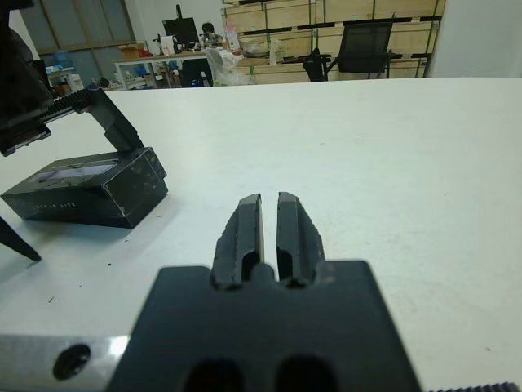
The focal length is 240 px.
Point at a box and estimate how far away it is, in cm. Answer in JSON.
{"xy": [86, 189], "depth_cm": 15.9}
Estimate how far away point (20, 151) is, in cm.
35.6
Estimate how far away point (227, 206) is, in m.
0.187
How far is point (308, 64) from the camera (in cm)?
208.2
